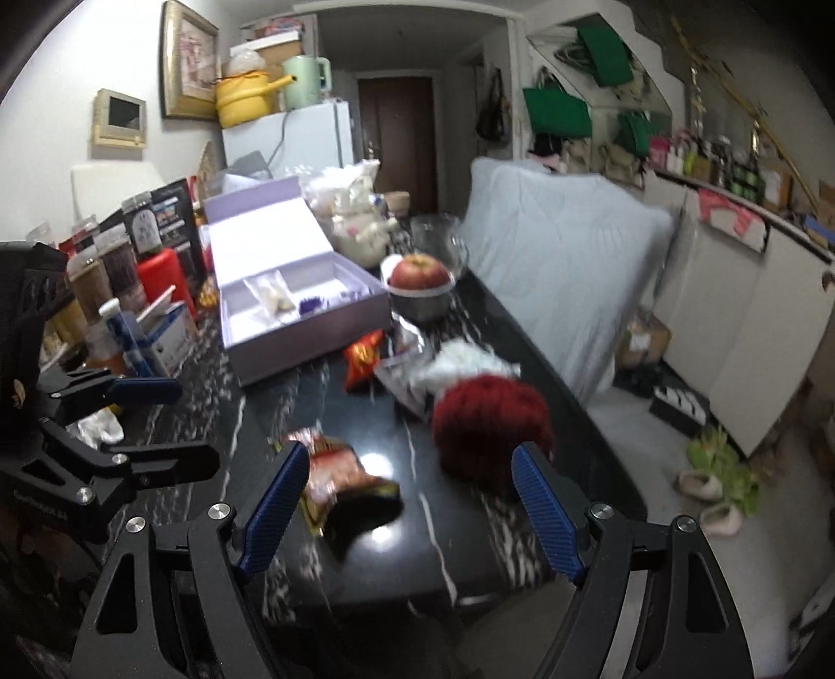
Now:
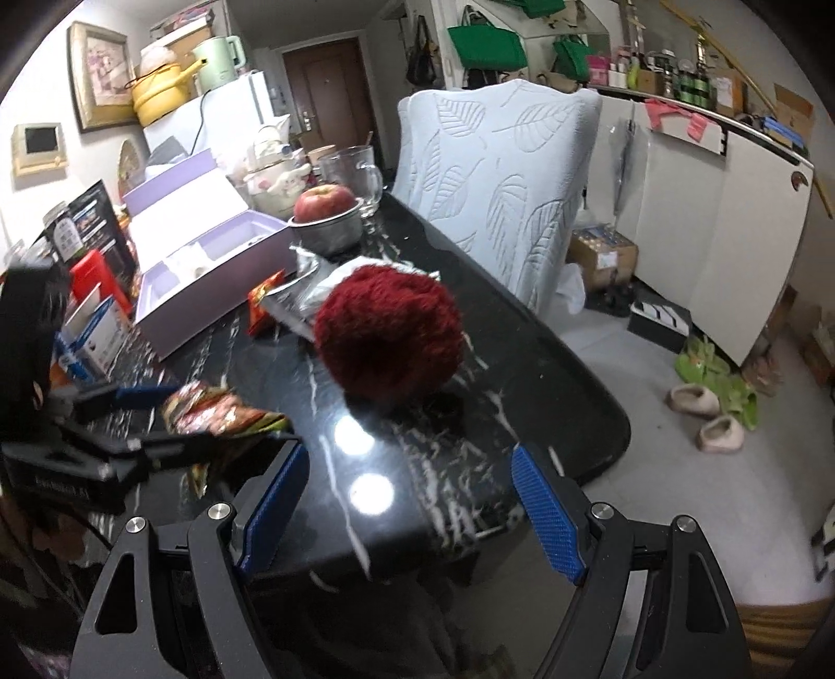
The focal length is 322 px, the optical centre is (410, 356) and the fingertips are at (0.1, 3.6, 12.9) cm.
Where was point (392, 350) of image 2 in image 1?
[499, 444]
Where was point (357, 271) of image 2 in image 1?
[482, 377]
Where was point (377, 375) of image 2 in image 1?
[477, 457]
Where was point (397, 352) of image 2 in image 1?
[504, 447]
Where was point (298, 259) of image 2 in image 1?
[400, 329]
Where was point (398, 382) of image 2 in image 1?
[496, 466]
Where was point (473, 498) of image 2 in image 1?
[536, 554]
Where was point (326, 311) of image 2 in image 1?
[457, 408]
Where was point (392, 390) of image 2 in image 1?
[487, 470]
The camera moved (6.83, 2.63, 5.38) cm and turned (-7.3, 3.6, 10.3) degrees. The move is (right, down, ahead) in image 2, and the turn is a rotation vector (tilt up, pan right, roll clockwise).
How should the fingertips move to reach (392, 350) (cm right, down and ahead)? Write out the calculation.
Same point in image 1: (499, 444)
Lens distortion: too large to triangulate
Estimated depth: about 17.0 cm
Right of the camera = (x - centre x) * depth / focal length = (392 - 410) * 17.0 / 322 = -1.0 cm
Down from the camera = (y - centre y) * depth / focal length = (350 - 356) * 17.0 / 322 = -0.3 cm
From the fingertips = (right, down, depth) - fingertips = (-1.0, -0.3, 17.0) - (0.1, 3.6, 12.9) = (-1.1, -3.9, 4.1) cm
If I closed now, would that point be between the fingertips? no
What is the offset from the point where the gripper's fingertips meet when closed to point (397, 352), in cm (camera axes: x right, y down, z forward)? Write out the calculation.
Same point in image 1: (504, 447)
Lens distortion: too large to triangulate
Estimated depth: about 16.8 cm
Right of the camera = (x - centre x) * depth / focal length = (397 - 410) * 16.8 / 322 = -0.7 cm
Down from the camera = (y - centre y) * depth / focal length = (352 - 356) * 16.8 / 322 = -0.2 cm
From the fingertips = (right, down, depth) - fingertips = (-0.7, -0.2, 16.8) - (0.1, 3.6, 12.9) = (-0.8, -3.8, 3.9) cm
If I closed now, would that point be between the fingertips? no
